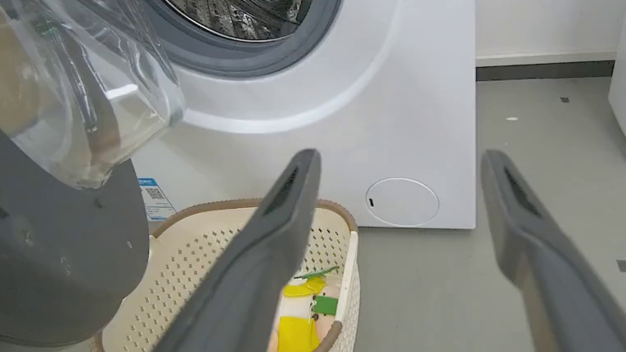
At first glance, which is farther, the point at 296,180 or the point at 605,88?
the point at 605,88

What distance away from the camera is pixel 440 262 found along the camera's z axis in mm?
621

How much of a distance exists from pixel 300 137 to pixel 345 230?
0.142 meters

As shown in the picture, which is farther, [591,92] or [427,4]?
[591,92]

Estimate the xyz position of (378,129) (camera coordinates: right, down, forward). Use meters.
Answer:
(0.086, -0.061, 0.526)

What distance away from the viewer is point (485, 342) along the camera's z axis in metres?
0.516

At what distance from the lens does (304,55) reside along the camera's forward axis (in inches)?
19.94

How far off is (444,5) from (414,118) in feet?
0.496

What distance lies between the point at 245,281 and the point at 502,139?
822mm

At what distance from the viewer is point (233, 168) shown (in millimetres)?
659

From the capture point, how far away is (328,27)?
0.470 m

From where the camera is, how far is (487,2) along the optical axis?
0.820 m

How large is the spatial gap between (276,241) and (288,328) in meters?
0.446

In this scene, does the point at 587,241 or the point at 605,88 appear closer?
the point at 587,241

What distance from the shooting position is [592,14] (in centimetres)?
76.1

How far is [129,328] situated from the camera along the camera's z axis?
0.553m

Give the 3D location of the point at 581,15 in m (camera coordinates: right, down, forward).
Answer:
(0.589, -0.356, 0.771)

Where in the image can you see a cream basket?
(216, 248)
